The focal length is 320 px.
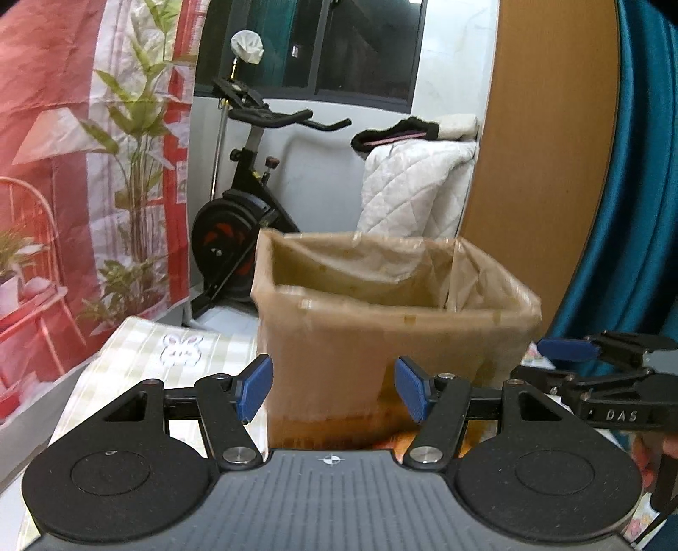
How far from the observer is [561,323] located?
621 mm

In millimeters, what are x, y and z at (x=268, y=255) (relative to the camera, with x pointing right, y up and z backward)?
(-71, 32, -324)

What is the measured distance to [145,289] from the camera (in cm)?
93.5

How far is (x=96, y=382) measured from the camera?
1.210 feet

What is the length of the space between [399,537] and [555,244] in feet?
2.468

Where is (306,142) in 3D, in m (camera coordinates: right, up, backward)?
(-0.135, 0.659, -1.342)

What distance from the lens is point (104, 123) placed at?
58.9cm

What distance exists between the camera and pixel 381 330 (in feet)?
0.805

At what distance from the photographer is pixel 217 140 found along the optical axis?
56.38 inches

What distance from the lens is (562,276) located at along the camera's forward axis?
0.606 meters

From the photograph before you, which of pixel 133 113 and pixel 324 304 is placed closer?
pixel 324 304

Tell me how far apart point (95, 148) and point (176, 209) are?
1.298ft

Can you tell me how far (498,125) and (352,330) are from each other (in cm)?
58.7

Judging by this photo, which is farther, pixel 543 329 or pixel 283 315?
pixel 543 329

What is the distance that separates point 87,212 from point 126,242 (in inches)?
7.28

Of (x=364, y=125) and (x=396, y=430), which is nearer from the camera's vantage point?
(x=396, y=430)

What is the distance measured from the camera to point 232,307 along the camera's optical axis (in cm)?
145.6
